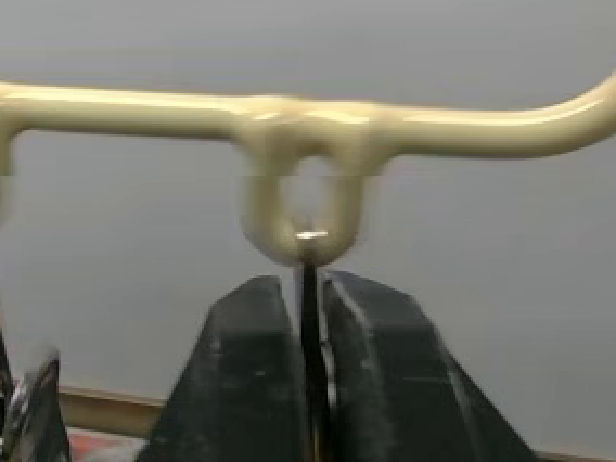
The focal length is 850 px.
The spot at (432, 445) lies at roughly 7.0 centimeters from the camera.
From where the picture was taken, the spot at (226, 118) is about 10.8 centimeters away.
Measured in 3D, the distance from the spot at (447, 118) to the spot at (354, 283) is 2.4 centimeters.
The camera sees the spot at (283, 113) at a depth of 10.5 centimeters.
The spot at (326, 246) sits 10.9 centimeters from the camera.
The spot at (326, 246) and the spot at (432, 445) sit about 4.3 centimeters from each other.
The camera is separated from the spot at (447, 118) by 10.5 centimeters.
